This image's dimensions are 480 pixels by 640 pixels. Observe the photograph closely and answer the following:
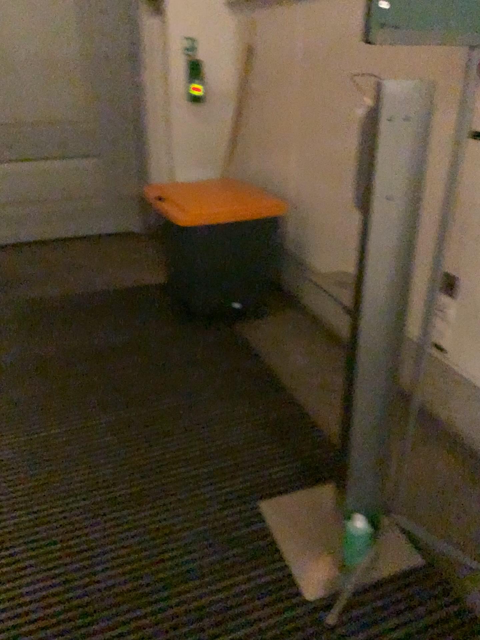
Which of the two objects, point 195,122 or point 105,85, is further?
point 105,85

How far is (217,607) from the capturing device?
148 centimetres

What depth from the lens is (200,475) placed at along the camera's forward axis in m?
1.95

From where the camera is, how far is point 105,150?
4402 mm

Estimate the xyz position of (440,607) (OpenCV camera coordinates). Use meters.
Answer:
(0.56, 0.82, 1.50)

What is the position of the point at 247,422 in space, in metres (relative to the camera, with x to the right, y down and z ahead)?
(0.04, 0.45, 2.22)

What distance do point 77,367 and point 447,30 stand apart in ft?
6.93

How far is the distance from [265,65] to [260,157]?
51cm

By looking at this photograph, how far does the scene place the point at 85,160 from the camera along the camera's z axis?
4.38 meters

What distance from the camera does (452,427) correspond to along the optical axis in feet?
6.90

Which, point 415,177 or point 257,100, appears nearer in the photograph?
point 415,177

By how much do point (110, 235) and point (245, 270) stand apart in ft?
6.40

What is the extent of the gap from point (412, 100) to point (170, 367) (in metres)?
1.77

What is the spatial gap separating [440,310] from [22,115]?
3480mm

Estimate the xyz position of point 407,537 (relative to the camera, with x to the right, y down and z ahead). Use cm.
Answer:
(54, 72, 171)

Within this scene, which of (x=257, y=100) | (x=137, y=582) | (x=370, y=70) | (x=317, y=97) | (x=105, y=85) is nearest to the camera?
(x=137, y=582)

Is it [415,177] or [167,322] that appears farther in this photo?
[167,322]

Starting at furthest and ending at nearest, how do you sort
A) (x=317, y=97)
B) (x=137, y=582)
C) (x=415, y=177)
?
(x=317, y=97) → (x=137, y=582) → (x=415, y=177)

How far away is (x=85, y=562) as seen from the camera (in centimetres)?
160

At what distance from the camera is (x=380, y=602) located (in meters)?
1.50

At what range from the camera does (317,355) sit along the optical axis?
2.72 meters

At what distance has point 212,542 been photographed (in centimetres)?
168

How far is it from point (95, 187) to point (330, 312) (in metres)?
2.61
